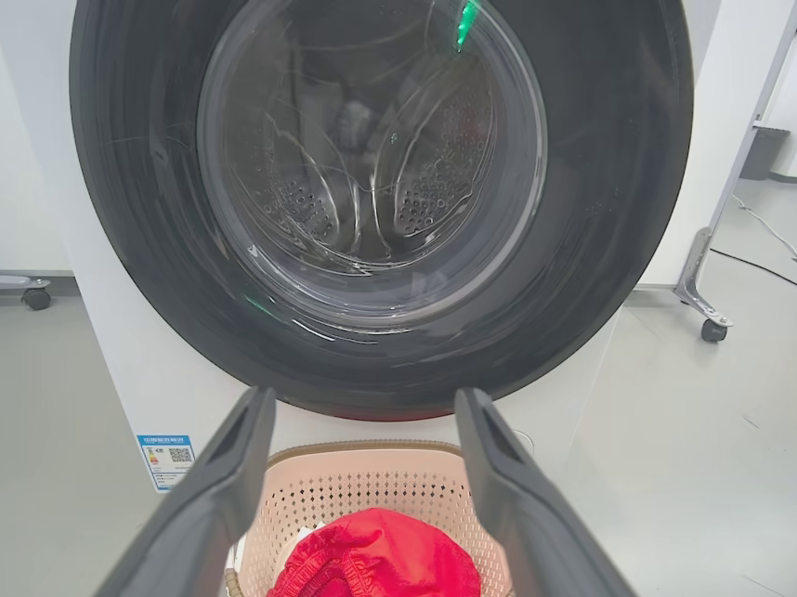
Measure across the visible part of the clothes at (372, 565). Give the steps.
Real span ≈ 20.7 cm
Opposite edges: (285, 563), (476, 568)
Apparent span = √((476 − 285)² + (568 − 563)²) = 191 px
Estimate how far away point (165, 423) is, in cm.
53.8
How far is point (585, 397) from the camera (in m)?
0.55
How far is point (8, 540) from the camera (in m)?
0.56
